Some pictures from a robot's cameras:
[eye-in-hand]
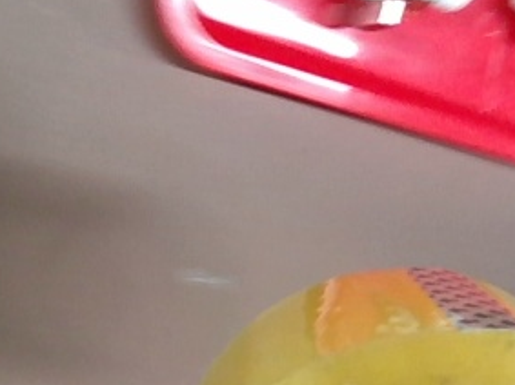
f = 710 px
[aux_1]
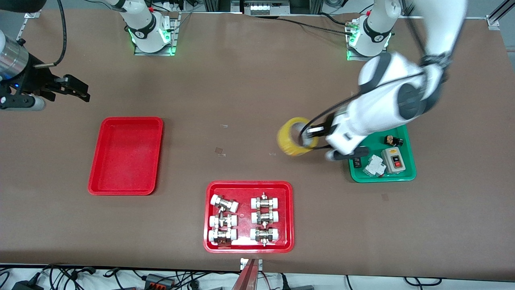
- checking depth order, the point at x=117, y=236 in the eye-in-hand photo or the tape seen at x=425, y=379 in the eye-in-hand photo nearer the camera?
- the tape seen at x=425, y=379 in the eye-in-hand photo
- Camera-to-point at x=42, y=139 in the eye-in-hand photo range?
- 14.5 inches
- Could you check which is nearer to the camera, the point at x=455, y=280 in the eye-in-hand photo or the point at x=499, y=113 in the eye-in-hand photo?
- the point at x=455, y=280 in the eye-in-hand photo
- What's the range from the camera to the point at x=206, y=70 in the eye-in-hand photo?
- 15.4 inches
